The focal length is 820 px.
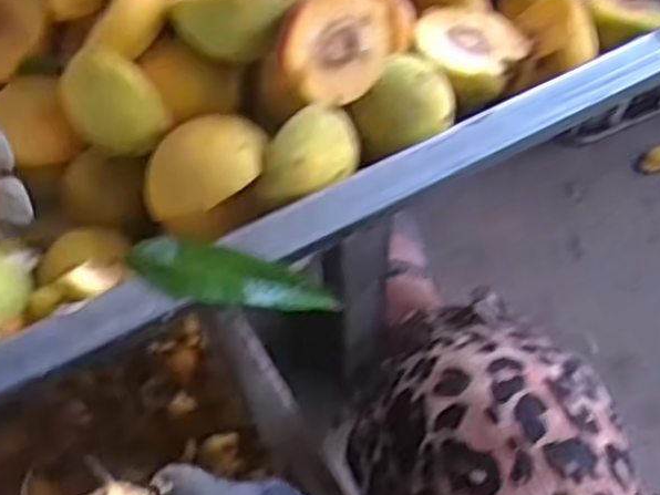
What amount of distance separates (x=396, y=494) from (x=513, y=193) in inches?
21.15

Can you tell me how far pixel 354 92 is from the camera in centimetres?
38.8

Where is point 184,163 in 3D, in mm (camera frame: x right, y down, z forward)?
(-66, -38, 373)

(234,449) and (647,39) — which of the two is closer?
(647,39)

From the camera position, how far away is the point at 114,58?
36.8 cm

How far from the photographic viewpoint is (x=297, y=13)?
0.363 metres

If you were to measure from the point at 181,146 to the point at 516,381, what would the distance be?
0.184 meters

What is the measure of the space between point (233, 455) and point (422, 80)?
1.128ft

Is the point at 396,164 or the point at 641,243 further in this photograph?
the point at 641,243

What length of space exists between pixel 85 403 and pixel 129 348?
0.053 metres

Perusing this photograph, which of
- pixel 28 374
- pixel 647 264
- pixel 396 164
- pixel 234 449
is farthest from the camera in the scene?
pixel 647 264

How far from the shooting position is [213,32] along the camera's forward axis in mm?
377

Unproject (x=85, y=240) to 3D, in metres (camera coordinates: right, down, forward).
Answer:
(-0.116, -0.003, 0.388)

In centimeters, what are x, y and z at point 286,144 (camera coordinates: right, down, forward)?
(-2.0, -4.7, 37.5)

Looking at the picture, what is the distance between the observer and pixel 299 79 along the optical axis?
372 mm

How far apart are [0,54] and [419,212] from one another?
0.485 meters

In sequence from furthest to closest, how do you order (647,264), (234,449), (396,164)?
(647,264), (234,449), (396,164)

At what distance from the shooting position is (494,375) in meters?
0.363

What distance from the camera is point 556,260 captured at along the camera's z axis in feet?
2.766

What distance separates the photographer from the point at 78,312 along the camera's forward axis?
0.355 meters

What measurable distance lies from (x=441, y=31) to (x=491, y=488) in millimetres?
232

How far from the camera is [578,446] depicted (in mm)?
349

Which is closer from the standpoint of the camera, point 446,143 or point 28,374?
point 28,374
